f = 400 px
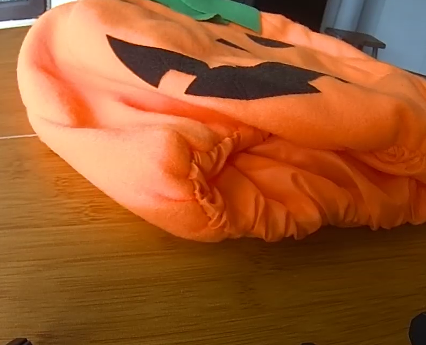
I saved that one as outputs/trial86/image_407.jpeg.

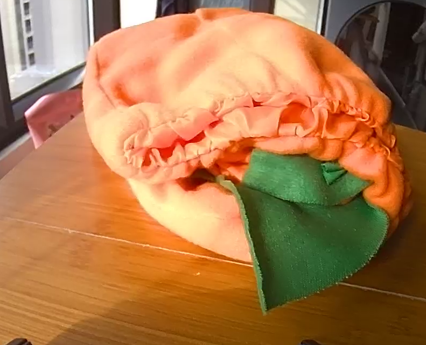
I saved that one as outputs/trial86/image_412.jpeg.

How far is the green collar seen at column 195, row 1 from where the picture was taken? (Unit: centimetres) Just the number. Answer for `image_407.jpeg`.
44.7
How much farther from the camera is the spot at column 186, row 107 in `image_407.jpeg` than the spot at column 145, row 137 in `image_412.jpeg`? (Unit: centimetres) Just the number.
3.1
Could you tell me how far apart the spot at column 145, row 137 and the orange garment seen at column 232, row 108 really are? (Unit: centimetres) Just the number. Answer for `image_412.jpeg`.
4.4
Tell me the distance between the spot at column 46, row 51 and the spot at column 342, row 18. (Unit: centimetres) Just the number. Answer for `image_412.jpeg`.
117.9
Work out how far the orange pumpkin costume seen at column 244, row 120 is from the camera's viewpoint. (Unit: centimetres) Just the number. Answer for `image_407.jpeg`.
21.9
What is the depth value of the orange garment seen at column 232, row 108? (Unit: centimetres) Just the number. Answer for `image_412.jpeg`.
19.7
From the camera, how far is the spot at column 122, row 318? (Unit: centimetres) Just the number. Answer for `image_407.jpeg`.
16.2
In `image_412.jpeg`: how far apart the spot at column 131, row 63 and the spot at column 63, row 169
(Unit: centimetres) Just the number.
8.9
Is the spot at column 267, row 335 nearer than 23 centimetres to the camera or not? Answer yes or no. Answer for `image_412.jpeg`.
yes
